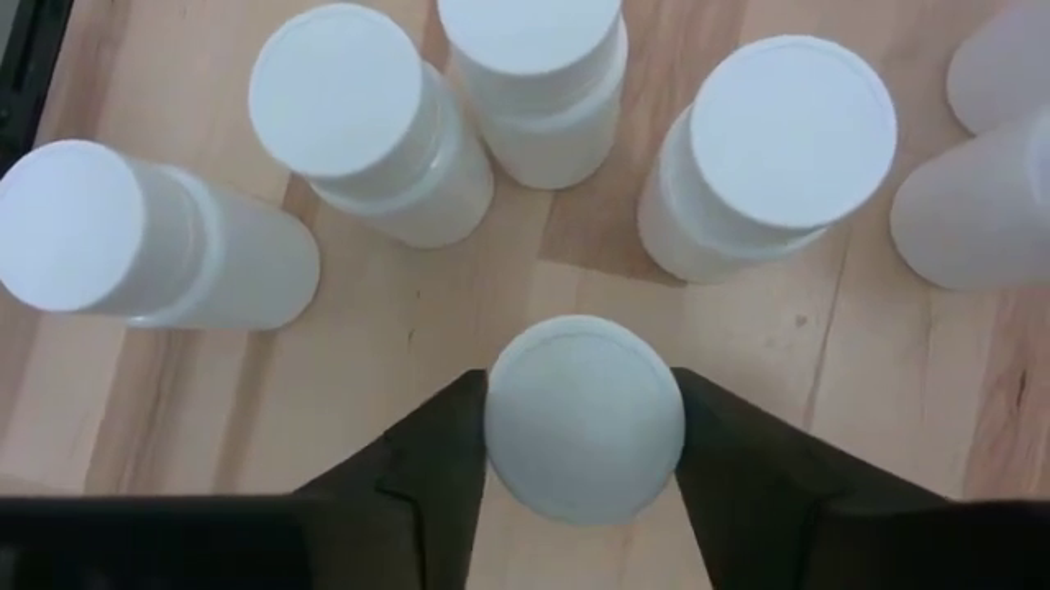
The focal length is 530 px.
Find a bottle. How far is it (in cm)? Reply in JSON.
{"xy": [136, 245], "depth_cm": 10.6}
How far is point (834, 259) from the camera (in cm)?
15.9
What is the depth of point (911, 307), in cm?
15.5
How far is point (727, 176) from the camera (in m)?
0.094
